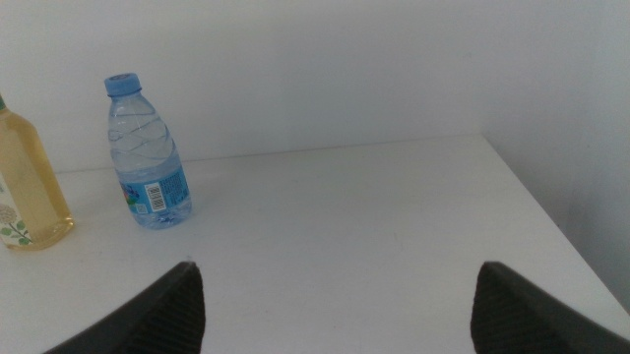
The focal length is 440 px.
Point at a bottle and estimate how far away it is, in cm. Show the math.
Pixel: (145, 156)
Endpoints: (117, 74), (168, 226)
Size in pixels = √((168 − 117)² + (226 − 74)²) = 160 px
True size ≈ 16.9 cm
Depth = focal length × true size / size in pixels = 440 × 16.9 / 160 = 46.5 cm
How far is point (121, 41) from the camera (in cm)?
59.0
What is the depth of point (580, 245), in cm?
64.4
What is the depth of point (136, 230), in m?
0.50
